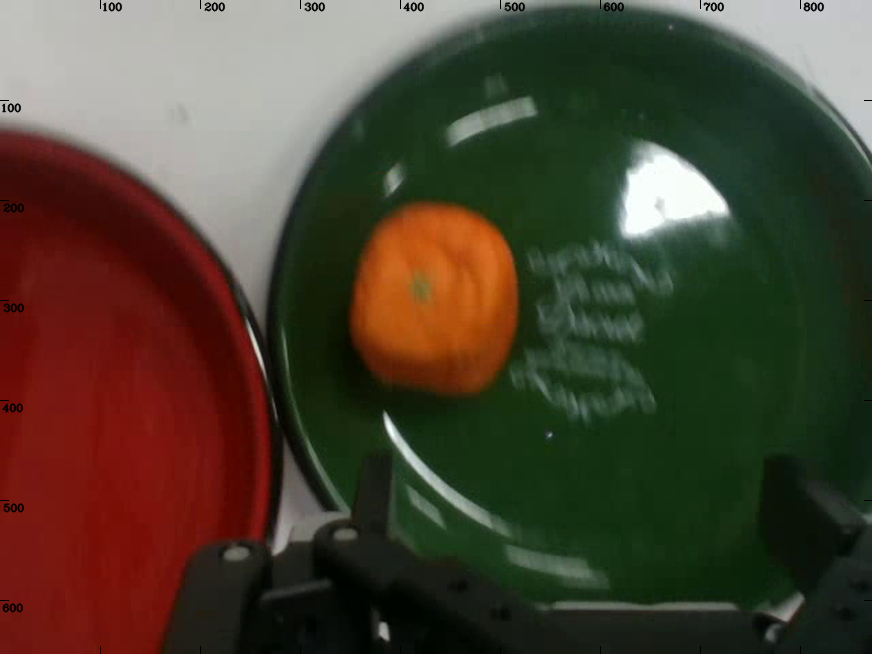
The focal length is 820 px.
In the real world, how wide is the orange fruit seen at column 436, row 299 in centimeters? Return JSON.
{"value_cm": 5.9}
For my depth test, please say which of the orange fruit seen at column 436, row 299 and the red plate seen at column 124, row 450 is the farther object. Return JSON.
{"value": "red plate"}
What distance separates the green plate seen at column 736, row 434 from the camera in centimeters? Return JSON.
{"value_cm": 30.4}
